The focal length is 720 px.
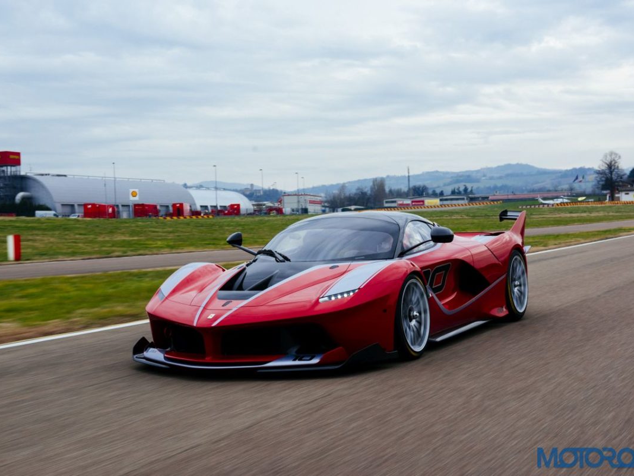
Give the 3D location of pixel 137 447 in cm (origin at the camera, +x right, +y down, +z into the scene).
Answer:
(-89, 103, 356)

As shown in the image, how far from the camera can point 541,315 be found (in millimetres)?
7938

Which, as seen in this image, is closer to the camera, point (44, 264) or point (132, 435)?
point (132, 435)

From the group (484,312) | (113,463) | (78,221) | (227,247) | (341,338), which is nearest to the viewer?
(113,463)

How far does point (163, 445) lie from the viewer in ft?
11.7

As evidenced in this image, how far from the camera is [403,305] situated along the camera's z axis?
5548 millimetres

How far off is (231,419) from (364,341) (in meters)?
1.40

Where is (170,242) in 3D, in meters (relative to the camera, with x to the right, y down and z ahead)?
(-5.83, 0.17, 28.64)

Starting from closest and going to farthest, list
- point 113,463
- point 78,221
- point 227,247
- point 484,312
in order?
point 113,463 → point 484,312 → point 227,247 → point 78,221

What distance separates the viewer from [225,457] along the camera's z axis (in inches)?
132

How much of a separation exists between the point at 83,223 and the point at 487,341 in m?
40.3

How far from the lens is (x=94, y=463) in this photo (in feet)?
10.9

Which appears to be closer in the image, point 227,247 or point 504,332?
point 504,332

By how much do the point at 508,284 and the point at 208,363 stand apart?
390cm

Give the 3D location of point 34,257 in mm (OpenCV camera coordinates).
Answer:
(-8224, 570, 20949)

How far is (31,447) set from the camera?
3613mm

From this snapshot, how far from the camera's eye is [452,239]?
6409 mm

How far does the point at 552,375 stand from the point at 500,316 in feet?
7.88

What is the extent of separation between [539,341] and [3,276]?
11.6m

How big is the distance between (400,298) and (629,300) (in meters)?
4.55

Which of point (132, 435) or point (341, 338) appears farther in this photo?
point (341, 338)

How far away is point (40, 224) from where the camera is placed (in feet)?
129

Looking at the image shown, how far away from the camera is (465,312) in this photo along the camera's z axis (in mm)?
6809
